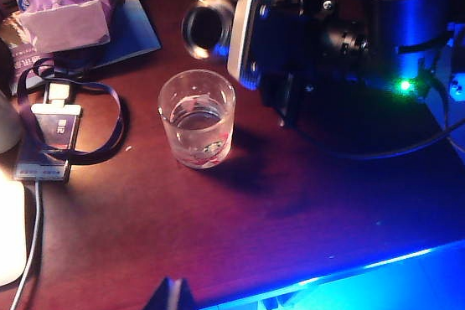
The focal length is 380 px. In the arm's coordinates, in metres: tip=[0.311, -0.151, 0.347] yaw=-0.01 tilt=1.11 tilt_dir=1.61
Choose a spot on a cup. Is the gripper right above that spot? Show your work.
Cup: pixel (197, 119)
Going straight down, the gripper lands: below the image
Offset right in the image ≈ -0.031 m
Offset up in the image ≈ 0.242 m
Image right, in the arm's axes = (cos(yaw), sin(yaw)) = (cos(-0.01), sin(-0.01)) = (1.000, -0.010)
Image up, in the arm's axes = (-sin(yaw), cos(yaw)) = (0.010, 1.000)
Move = offset right × image right + offset up × image up = -0.031 × (1.000, -0.010) + 0.242 × (0.010, 1.000) = (-0.029, 0.242) m
New position = tip + move = (0.311, -0.151) + (-0.029, 0.242) = (0.282, 0.091) m
Length of the move = √((-0.029)² + 0.242²) = 0.244 m
Lined up (within 0.02 m)? 0.244 ≥ 0.02, so no
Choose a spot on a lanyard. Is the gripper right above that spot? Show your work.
Lanyard: pixel (54, 136)
Going straight down, the gripper lands: below the image
Offset right in the image ≈ -0.207 m
Offset up in the image ≈ 0.233 m
Image right, in the arm's axes = (cos(yaw), sin(yaw)) = (cos(-0.01), sin(-0.01)) = (1.000, -0.010)
Image up, in the arm's axes = (-sin(yaw), cos(yaw)) = (0.010, 1.000)
Move = offset right × image right + offset up × image up = -0.207 × (1.000, -0.010) + 0.233 × (0.010, 1.000) = (-0.205, 0.235) m
New position = tip + move = (0.311, -0.151) + (-0.205, 0.235) = (0.106, 0.084) m
Length of the move = √((-0.205)² + 0.235²) = 0.312 m
Lined up (within 0.02 m)? 0.312 ≥ 0.02, so no
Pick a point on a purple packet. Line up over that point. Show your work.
Purple packet: pixel (62, 1)
Going straight down, the gripper lands: below the image
Offset right in the image ≈ -0.191 m
Offset up in the image ≈ 0.364 m
Image right, in the arm's axes = (cos(yaw), sin(yaw)) = (cos(-0.01), sin(-0.01)) = (1.000, -0.010)
Image up, in the arm's axes = (-sin(yaw), cos(yaw)) = (0.010, 1.000)
Move = offset right × image right + offset up × image up = -0.191 × (1.000, -0.010) + 0.364 × (0.010, 1.000) = (-0.187, 0.366) m
New position = tip + move = (0.311, -0.151) + (-0.187, 0.366) = (0.124, 0.215) m
Length of the move = √((-0.187)² + 0.366²) = 0.411 m
Already lined up (within 0.02 m)? 0.411 ≥ 0.02, so no
